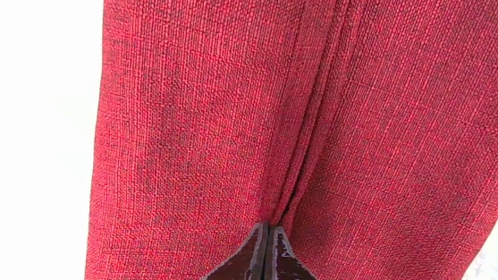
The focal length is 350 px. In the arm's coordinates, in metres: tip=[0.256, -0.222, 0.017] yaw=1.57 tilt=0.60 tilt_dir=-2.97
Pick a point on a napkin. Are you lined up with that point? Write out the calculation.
Napkin: pixel (198, 110)
Going straight down, the gripper lands at: (273, 229)
Gap right in the image ~ -0.026 m
Gap up in the image ~ 0.052 m
Image right, in the arm's axes = (cos(yaw), sin(yaw)) = (cos(1.57), sin(1.57)) = (0.001, 1.000)
Image up, in the arm's axes = (-sin(yaw), cos(yaw)) = (-1.000, 0.001)
Move = gap right * image right + gap up * image up = -0.026 * (0.001, 1.000) + 0.052 * (-1.000, 0.001) = (-0.052, -0.026) m
Target = tip + move = (0.256, -0.222) + (-0.052, -0.026) = (0.204, -0.248) m
Length of the move = sqrt((-0.052)**2 + (-0.026)**2) = 0.058 m
Lined up (within 0.02 m)? 0.058 >= 0.02, so no
